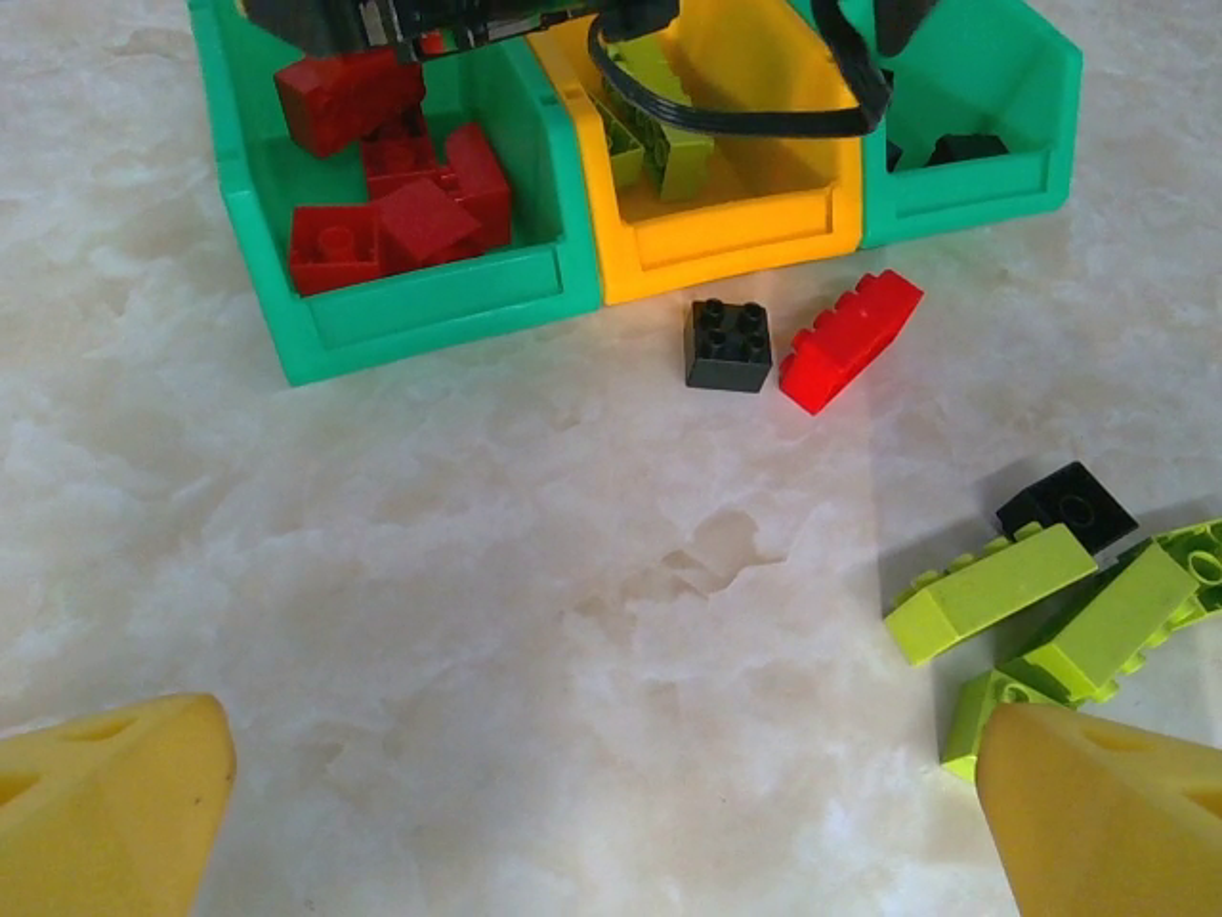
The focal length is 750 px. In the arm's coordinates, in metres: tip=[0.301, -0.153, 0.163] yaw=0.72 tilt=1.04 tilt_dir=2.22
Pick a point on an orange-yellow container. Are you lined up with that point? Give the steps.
Orange-yellow container: pixel (736, 234)
Going straight down, the gripper lands at: (535, 862)
Error right in the picture ≈ 0.065 m
Error up in the picture ≈ 0.225 m
Picture right, in the arm's axes = (cos(yaw), sin(yaw)) = (cos(0.72), sin(0.72)) = (0.752, 0.659)
Picture up, in the arm's axes = (-sin(yaw), cos(yaw)) = (-0.659, 0.752)
Move = error right × picture right + error up × picture up = 0.065 × (0.752, 0.659) + 0.225 × (-0.659, 0.752) = (-0.099, 0.212) m
Target = tip + move = (0.301, -0.153) + (-0.099, 0.212) = (0.202, 0.059) m
Length of the move = √((-0.099)² + 0.212²) = 0.234 m
Lined up (within 0.02 m)? 0.234 ≥ 0.02, so no
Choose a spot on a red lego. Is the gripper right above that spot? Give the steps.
Red lego: pixel (850, 342)
Going straight down, the gripper lands at: (535, 862)
Error right in the picture ≈ 0.111 m
Error up in the picture ≈ 0.179 m
Picture right, in the arm's axes = (cos(yaw), sin(yaw)) = (cos(0.72), sin(0.72)) = (0.752, 0.659)
Picture up, in the arm's axes = (-sin(yaw), cos(yaw)) = (-0.659, 0.752)
Move = error right × picture right + error up × picture up = 0.111 × (0.752, 0.659) + 0.179 × (-0.659, 0.752) = (-0.034, 0.208) m
Target = tip + move = (0.301, -0.153) + (-0.034, 0.208) = (0.267, 0.055) m
Length of the move = √((-0.034)² + 0.208²) = 0.211 m
Lined up (within 0.02 m)? 0.211 ≥ 0.02, so no
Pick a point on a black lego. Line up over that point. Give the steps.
Black lego: pixel (726, 344)
Going straight down, the gripper lands at: (535, 862)
Error right in the picture ≈ 0.063 m
Error up in the picture ≈ 0.179 m
Picture right, in the arm's axes = (cos(yaw), sin(yaw)) = (cos(0.72), sin(0.72)) = (0.752, 0.659)
Picture up, in the arm's axes = (-sin(yaw), cos(yaw)) = (-0.659, 0.752)
Move = error right × picture right + error up × picture up = 0.063 × (0.752, 0.659) + 0.179 × (-0.659, 0.752) = (-0.071, 0.176) m
Target = tip + move = (0.301, -0.153) + (-0.071, 0.176) = (0.230, 0.023) m
Length of the move = √((-0.071)² + 0.176²) = 0.190 m
Lined up already (within 0.02 m)? 0.190 ≥ 0.02, so no
